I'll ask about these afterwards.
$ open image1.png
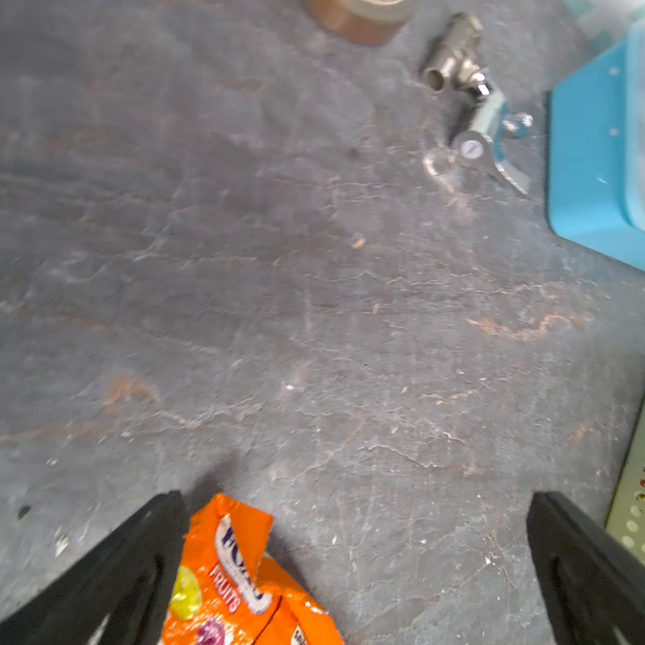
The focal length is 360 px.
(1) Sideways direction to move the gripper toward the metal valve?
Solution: right
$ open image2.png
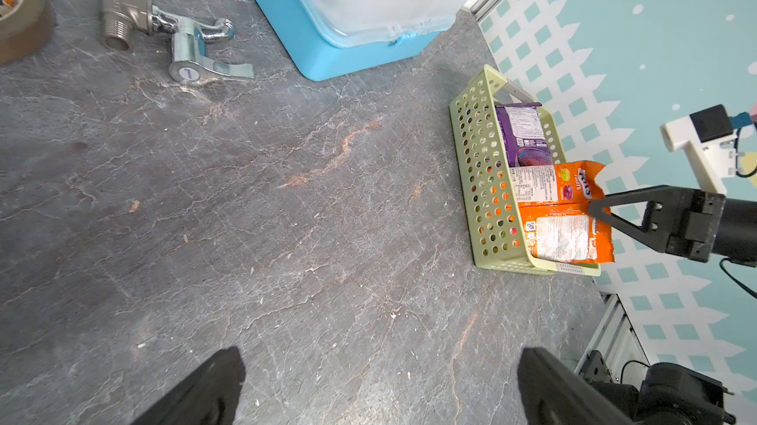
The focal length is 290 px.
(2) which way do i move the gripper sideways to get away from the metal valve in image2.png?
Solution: right
